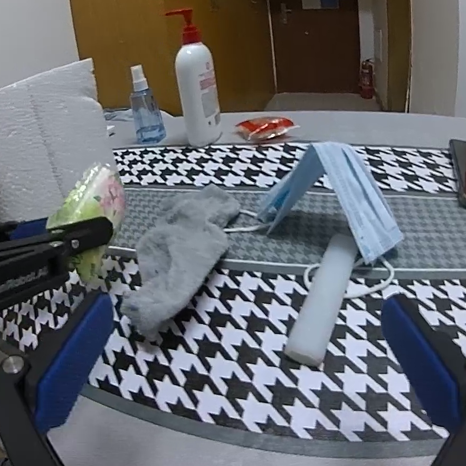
Query: Need the closer of the white foam stick at 308,341 and the blue face mask at 376,232 to the camera.
Result: Closer: the white foam stick
Query: How wide does the white foam stick at 308,341 measure?
Result: Around 2.1 centimetres across.
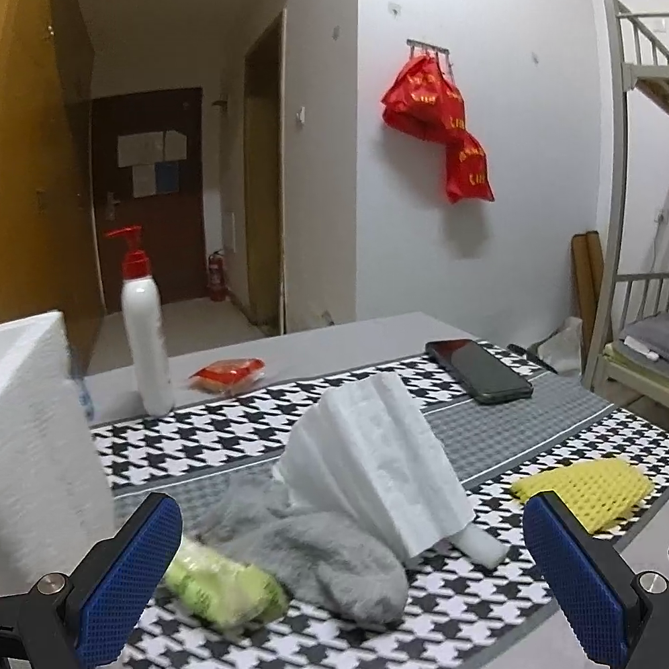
Query: How wide does the white tissue at 365,457 measure?
Result: Around 9.7 centimetres across.
